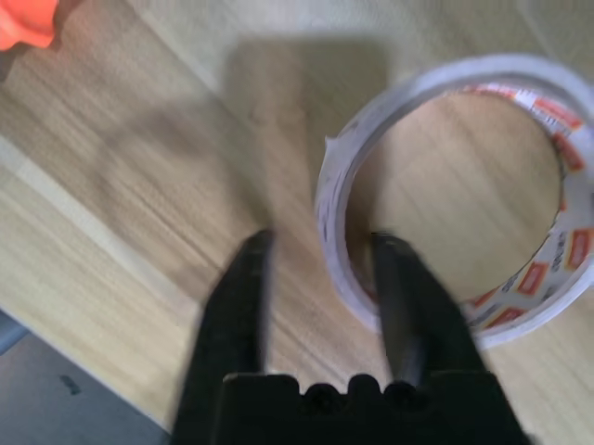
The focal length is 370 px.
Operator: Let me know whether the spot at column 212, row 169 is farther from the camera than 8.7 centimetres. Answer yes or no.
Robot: yes
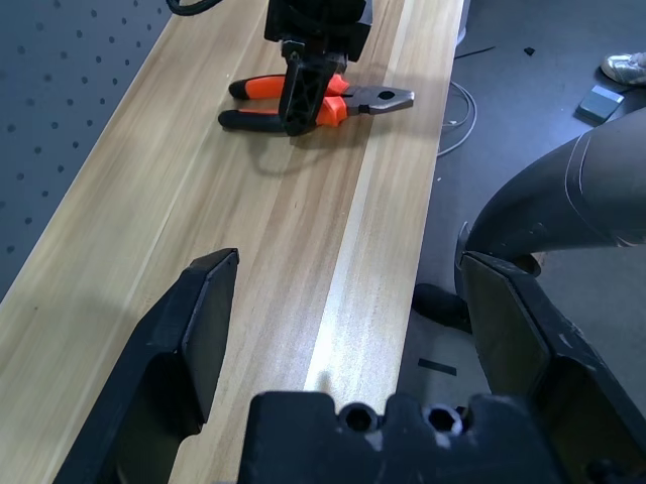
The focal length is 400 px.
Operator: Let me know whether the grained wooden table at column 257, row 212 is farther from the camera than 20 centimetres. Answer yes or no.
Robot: yes
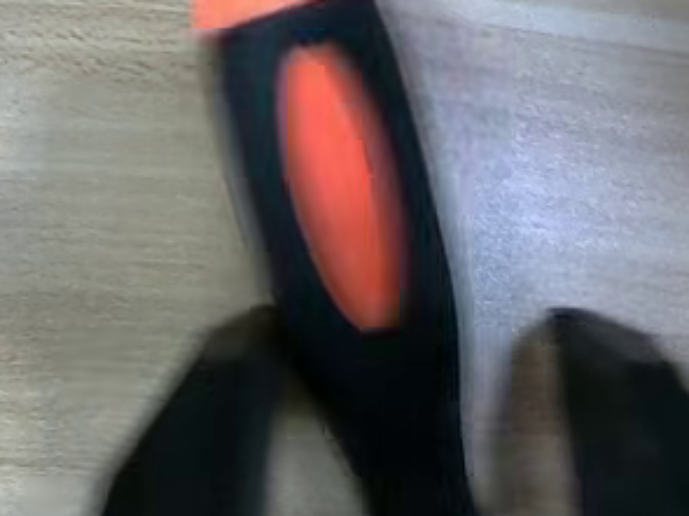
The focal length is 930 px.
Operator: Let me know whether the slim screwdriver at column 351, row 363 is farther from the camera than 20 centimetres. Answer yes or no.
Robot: no
